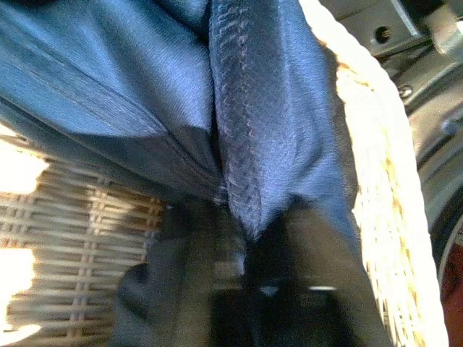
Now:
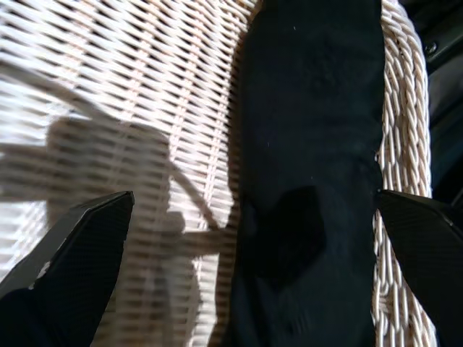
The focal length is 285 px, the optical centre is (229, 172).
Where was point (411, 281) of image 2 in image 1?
on the gripper
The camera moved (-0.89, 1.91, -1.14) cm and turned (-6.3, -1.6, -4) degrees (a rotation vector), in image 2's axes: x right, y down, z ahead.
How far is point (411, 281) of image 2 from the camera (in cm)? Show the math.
Match in image 1: it moves with the camera, so can't triangulate
Depth by eye ≈ 8.8 cm
